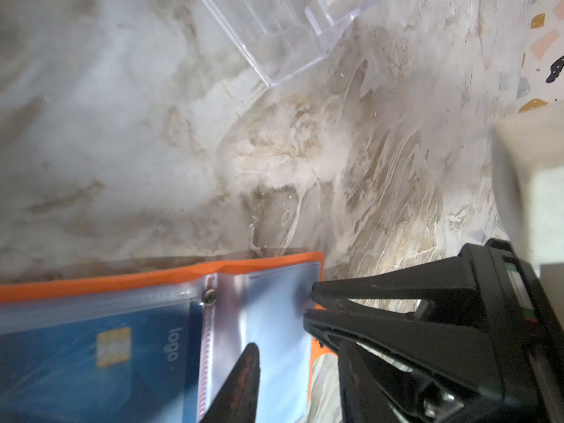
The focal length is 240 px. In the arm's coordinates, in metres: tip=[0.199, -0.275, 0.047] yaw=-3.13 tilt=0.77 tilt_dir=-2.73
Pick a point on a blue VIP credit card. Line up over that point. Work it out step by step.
Blue VIP credit card: at (114, 367)
Spot straight below the gripper: (254, 323)
Error right in the picture ≈ -0.054 m
Error up in the picture ≈ 0.007 m, after correcting for the viewing angle (in raw pixels, the point is below the landing spot)
Picture right, in the arm's axes = (cos(yaw), sin(yaw)) = (cos(-3.13), sin(-3.13)) = (-1.000, -0.012)
Picture up, in the arm's axes = (-sin(yaw), cos(yaw)) = (0.012, -1.000)
Move = error right × picture right + error up × picture up = -0.054 × (-1.000, -0.012) + 0.007 × (0.012, -1.000) = (0.054, -0.006) m
Goal = tip + move = (0.199, -0.275) + (0.054, -0.006) = (0.253, -0.281) m
Length of the move = √(0.054² + (-0.006)²) = 0.054 m
Lined up before moving (within 0.02 m)? 0.054 ≥ 0.02, so no
